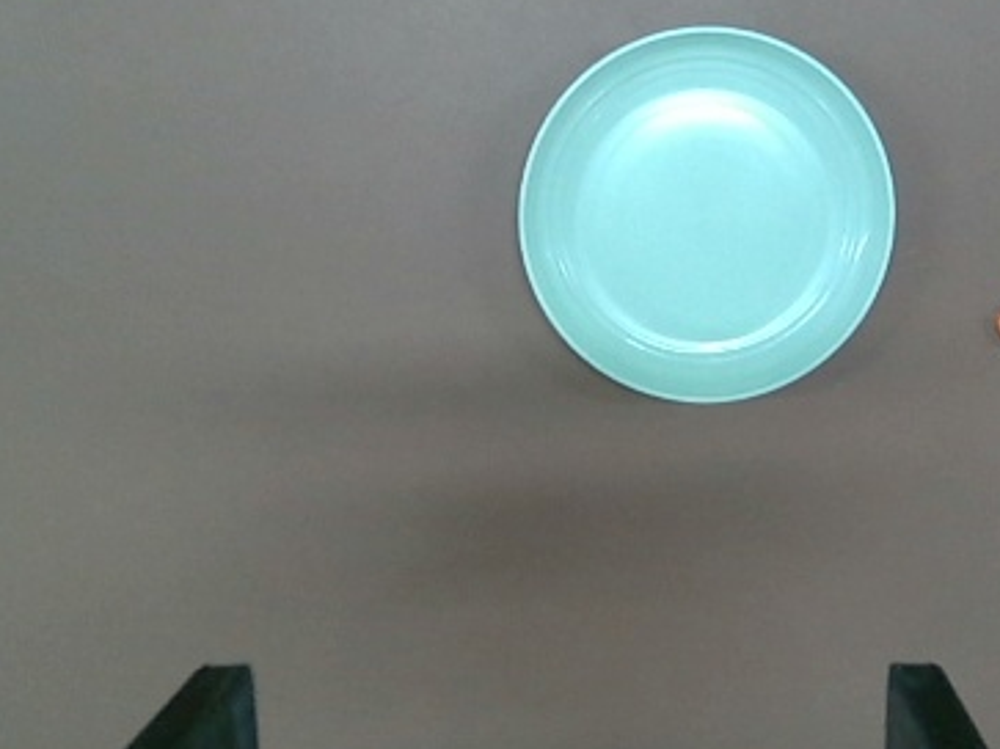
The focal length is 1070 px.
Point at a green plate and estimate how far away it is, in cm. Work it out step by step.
Pixel: (709, 202)
Opposite edges: (707, 28), (707, 400)
Span in the image = 400 - 28 = 372 px
Real span ≈ 19.6 cm
Depth = focal length × real span / span in the image = 1070 × 19.6 / 372 = 56.4 cm
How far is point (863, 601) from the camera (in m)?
0.618
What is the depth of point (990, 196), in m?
0.589
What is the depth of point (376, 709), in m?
0.615
